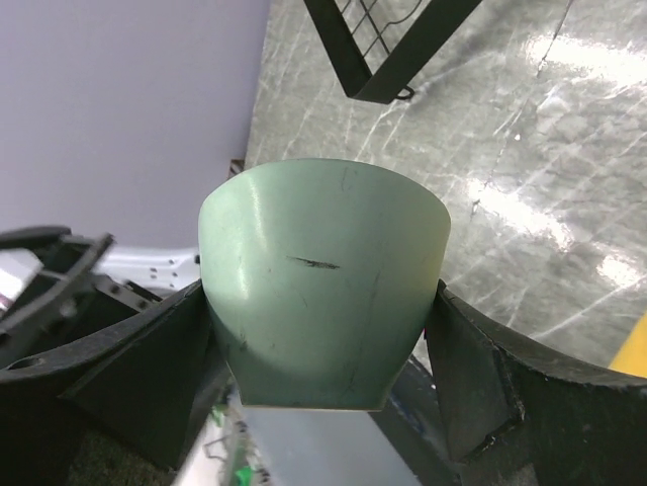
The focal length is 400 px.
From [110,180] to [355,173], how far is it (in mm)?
734

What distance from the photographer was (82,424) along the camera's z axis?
68 mm

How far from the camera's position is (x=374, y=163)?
18.75 inches

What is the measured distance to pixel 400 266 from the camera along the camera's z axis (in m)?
0.109

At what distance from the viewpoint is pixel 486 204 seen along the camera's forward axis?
0.359 meters

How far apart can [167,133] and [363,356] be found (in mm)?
723

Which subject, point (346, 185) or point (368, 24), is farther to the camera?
point (368, 24)

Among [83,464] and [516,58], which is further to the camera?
[516,58]

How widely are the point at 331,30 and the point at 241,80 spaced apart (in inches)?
14.01

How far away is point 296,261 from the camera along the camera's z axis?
103mm

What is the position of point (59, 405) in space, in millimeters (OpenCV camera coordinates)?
(-43, 26, 62)

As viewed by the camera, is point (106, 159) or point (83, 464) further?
point (106, 159)

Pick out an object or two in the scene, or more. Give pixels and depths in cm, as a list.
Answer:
- pale green mug [324,263]: 10.3 cm

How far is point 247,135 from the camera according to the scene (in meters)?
0.810

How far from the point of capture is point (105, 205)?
2.390 feet

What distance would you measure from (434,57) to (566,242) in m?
0.219

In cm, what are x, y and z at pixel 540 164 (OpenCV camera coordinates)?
(16.8, -6.1, 31.7)

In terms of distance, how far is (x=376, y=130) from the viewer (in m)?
0.469
